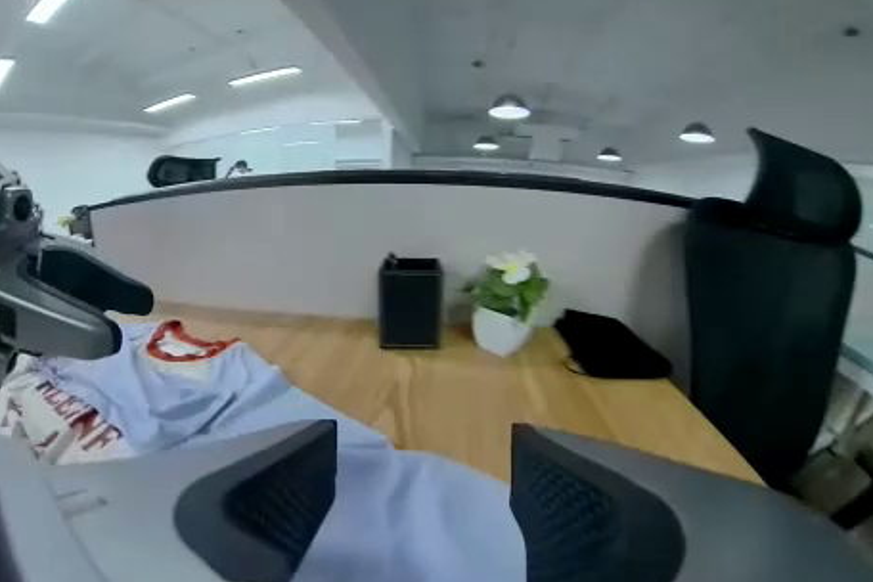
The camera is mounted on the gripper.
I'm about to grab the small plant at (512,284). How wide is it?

8.0cm

